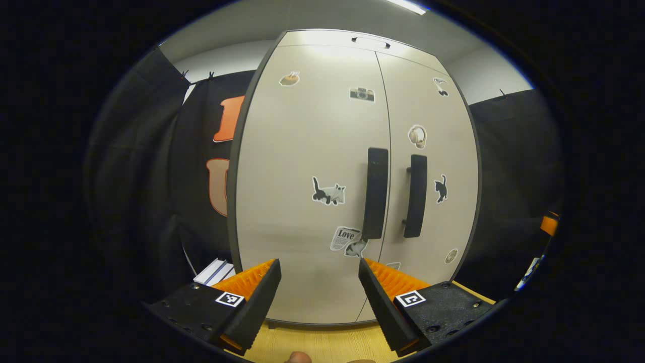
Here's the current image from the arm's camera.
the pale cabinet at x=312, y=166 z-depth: 6.9 inches
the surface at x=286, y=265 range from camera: 6.7 inches
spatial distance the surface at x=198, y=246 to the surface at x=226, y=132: 19.8 inches
